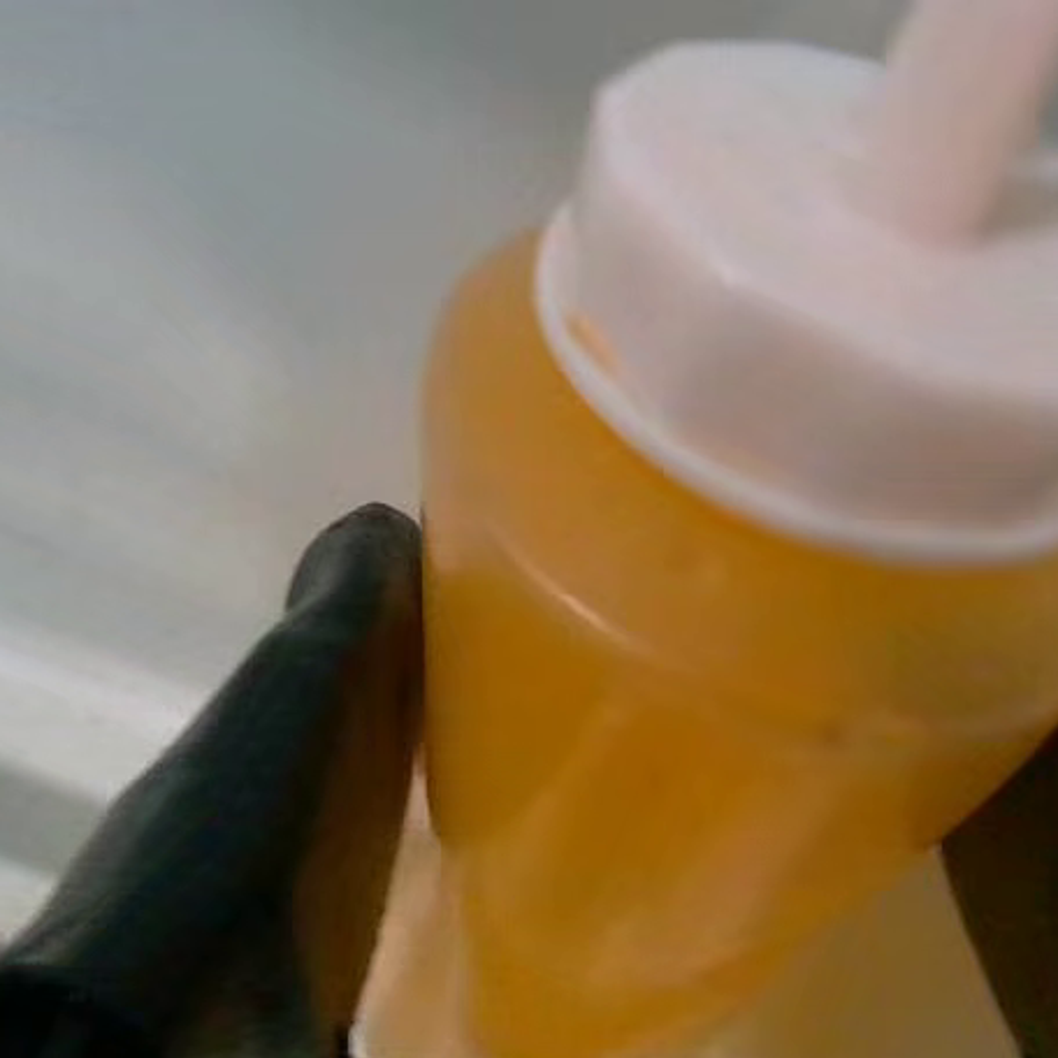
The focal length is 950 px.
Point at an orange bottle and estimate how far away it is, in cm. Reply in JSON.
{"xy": [808, 523], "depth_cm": 5.9}
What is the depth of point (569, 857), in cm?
7.0
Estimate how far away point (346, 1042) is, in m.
0.071
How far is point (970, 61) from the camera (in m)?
0.065
